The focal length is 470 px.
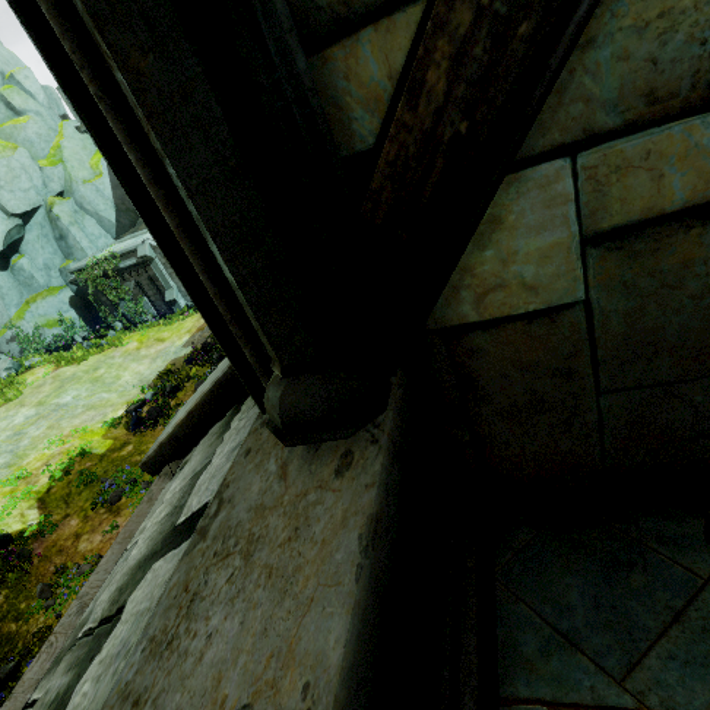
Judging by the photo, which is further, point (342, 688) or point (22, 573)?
point (22, 573)

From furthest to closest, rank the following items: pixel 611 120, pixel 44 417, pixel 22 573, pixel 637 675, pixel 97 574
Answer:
pixel 44 417, pixel 22 573, pixel 97 574, pixel 637 675, pixel 611 120

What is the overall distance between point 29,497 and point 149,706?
1511 centimetres

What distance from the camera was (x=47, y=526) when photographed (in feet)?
39.8

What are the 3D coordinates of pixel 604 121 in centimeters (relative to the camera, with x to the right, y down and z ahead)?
(61, -57, 120)

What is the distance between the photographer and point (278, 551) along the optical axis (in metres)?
1.18

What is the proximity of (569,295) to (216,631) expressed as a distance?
1358 mm

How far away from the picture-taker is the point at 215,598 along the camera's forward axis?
1.16 m

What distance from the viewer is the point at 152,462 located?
11.8ft

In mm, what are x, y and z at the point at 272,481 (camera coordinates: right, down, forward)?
(-263, 409, 1464)

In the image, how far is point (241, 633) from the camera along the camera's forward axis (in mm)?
1021

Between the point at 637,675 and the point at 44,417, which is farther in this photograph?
the point at 44,417

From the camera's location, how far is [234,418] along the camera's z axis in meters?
2.66

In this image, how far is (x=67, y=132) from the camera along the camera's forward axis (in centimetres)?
2791

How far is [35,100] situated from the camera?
27353mm

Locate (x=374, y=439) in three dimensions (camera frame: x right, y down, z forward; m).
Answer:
(0.06, 0.25, 1.35)

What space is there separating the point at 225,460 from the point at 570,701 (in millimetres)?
1564

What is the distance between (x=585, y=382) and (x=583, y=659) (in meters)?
0.89

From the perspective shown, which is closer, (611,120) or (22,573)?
(611,120)

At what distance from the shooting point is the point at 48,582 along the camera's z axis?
10.7 metres

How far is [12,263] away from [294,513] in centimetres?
3182

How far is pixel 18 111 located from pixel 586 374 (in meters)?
34.5

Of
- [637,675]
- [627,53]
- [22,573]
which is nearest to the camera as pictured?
[627,53]
